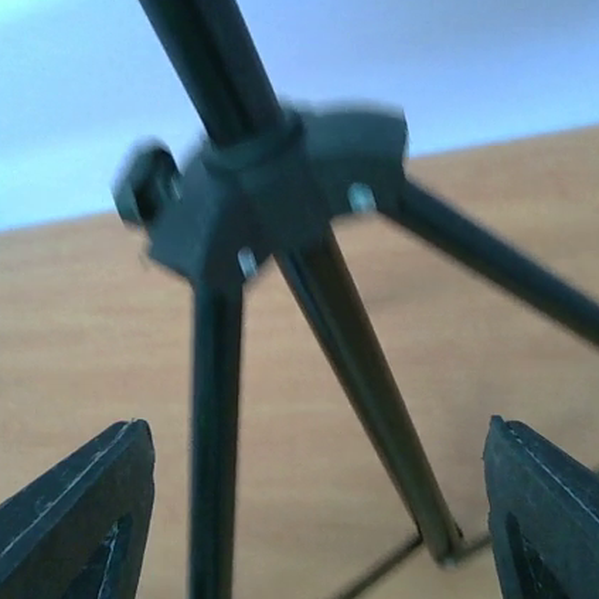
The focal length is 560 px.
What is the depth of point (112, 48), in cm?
58.9
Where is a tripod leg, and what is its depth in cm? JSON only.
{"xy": [421, 213], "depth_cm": 14.7}
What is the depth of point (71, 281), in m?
0.654
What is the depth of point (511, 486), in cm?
8.3
